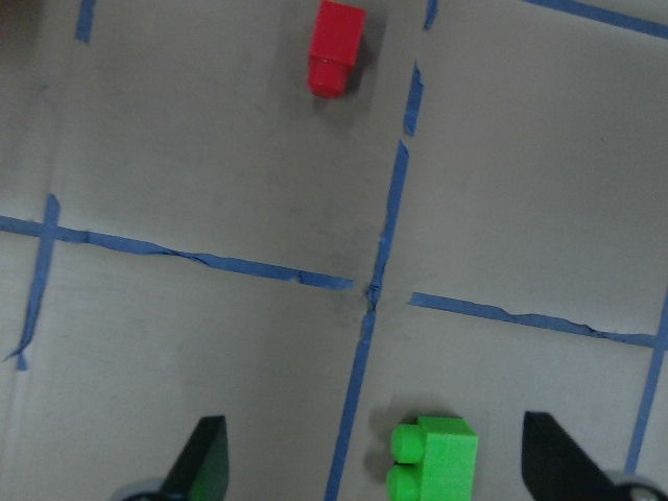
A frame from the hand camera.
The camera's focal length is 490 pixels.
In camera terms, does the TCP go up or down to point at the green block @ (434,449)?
Down.
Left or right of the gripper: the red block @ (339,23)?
From what I can see, left.
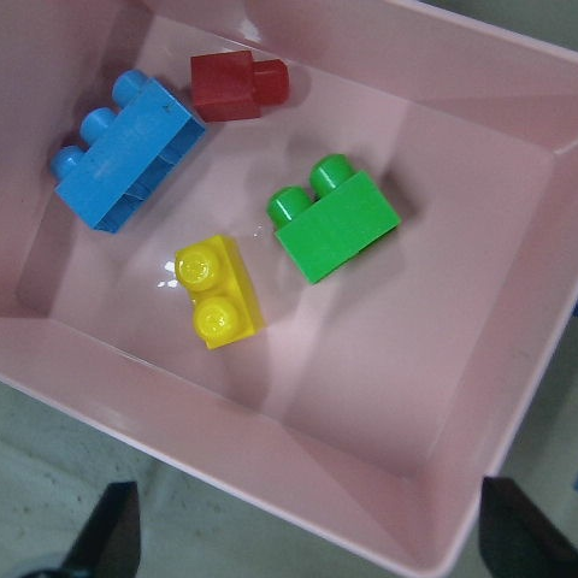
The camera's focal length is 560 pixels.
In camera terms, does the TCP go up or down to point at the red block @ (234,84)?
Up.
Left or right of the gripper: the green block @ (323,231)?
From what I can see, right.
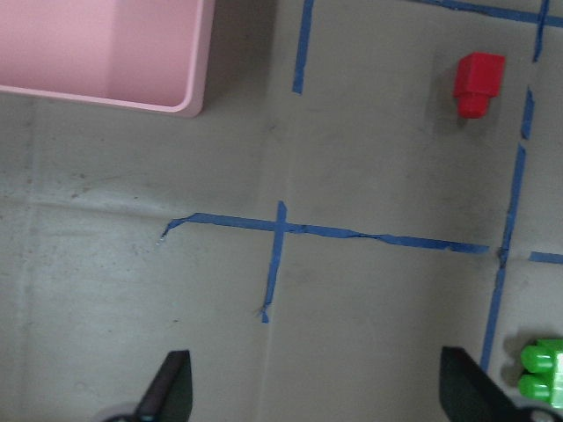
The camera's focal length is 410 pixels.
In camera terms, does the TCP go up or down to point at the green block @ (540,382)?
Down.
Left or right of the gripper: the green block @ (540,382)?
From what I can see, right.
